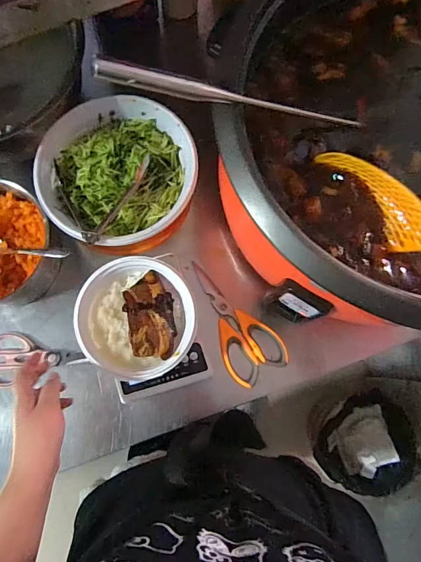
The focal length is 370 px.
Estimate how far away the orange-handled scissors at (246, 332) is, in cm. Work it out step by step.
Opposite edges: (192, 261), (260, 366)
Actual size across the line of sight ≈ 20.2 cm
Size in pixels = √((260 − 192)² + (366 − 261)²) = 125 px
Distance from the camera = focal length × actual size / size in pixels = 370 × 20.2 / 125 = 59.8 cm
